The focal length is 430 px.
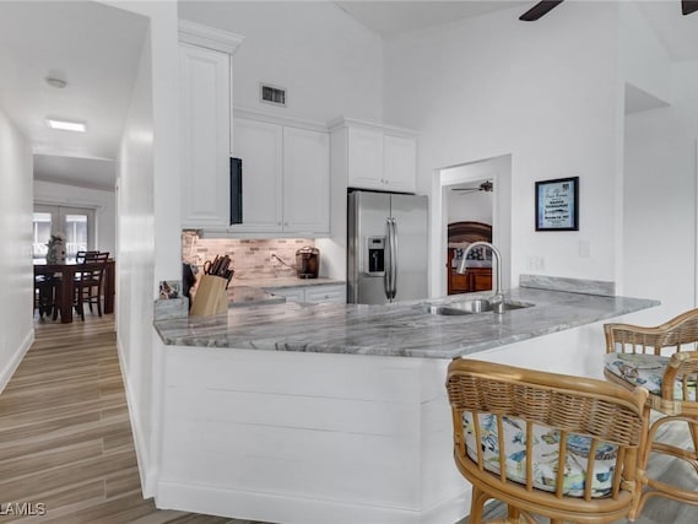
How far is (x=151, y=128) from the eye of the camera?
2.06 metres

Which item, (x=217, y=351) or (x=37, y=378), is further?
(x=37, y=378)

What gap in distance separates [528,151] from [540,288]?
1.14 metres

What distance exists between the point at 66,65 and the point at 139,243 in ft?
3.68

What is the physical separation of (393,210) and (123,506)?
10.4 feet

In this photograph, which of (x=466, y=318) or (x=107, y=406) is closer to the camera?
(x=466, y=318)

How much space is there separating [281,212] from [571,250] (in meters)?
2.53

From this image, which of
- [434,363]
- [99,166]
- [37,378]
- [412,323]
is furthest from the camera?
[99,166]

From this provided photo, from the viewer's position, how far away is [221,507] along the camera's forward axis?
1.84 m

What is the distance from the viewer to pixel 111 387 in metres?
3.70

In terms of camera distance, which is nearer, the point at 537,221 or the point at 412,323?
the point at 412,323

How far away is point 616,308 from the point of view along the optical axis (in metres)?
2.52

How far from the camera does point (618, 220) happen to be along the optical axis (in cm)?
300

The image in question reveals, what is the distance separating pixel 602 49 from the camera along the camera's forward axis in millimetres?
3044

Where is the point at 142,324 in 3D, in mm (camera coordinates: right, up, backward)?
(-1203, -366, -2513)

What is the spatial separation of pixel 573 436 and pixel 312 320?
3.96 feet

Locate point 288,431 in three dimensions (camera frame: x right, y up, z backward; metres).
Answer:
(-0.25, -0.70, -1.77)

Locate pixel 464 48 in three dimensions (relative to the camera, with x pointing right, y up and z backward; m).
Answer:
(1.10, 2.03, -4.07)

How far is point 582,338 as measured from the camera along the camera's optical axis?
8.53ft

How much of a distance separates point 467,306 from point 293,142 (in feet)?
7.71

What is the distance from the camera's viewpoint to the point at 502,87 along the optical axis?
3.72 meters

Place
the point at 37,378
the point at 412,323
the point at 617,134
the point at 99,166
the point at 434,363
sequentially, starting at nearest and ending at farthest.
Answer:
the point at 434,363
the point at 412,323
the point at 617,134
the point at 37,378
the point at 99,166

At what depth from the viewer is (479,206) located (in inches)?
212
